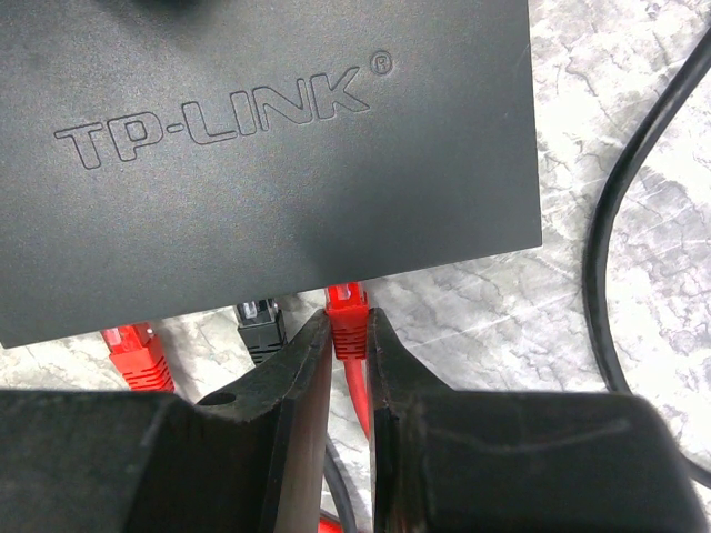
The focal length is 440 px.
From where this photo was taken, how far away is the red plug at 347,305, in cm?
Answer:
The red plug at 347,305 appears at a camera distance of 13.6 centimeters.
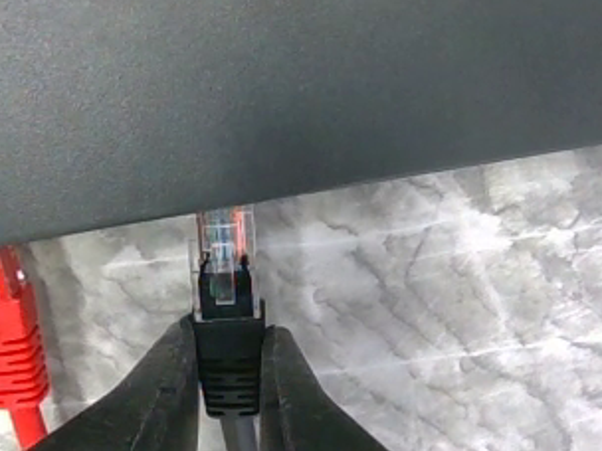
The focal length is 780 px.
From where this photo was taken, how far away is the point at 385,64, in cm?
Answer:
The point at 385,64 appears at a camera distance of 11.9 centimeters.
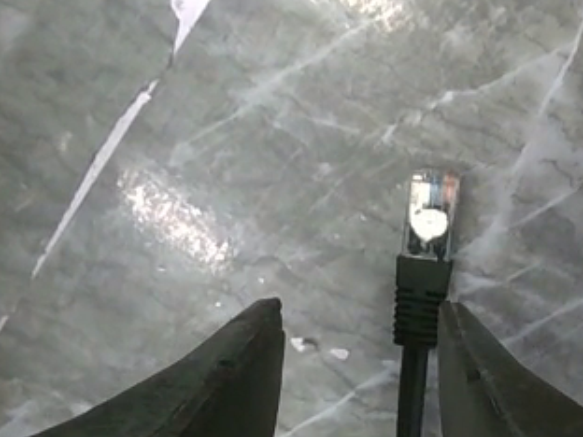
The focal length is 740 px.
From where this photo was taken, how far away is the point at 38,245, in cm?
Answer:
The point at 38,245 appears at a camera distance of 20.4 centimeters.
